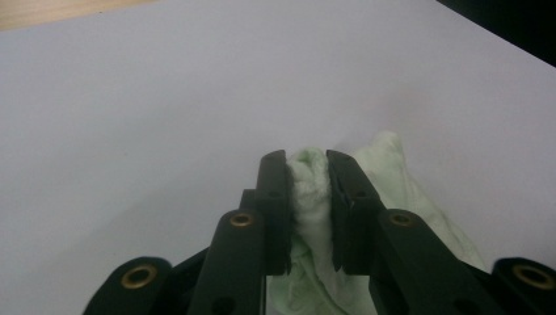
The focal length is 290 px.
Straight-line distance, the surface at x=466, y=30 to the surface at x=220, y=47? About 0.323 metres.
How far is the surface at x=26, y=142 from where the picture was taken? About 0.164 metres.
please estimate depth for the surface at x=211, y=222 About 0.158 metres.
please estimate depth for the surface at x=485, y=66 About 0.321 metres.
Please report the distance between the lens and the surface at x=416, y=138. About 0.225 metres.
What is the depth value of the surface at x=84, y=74? About 0.201 metres.
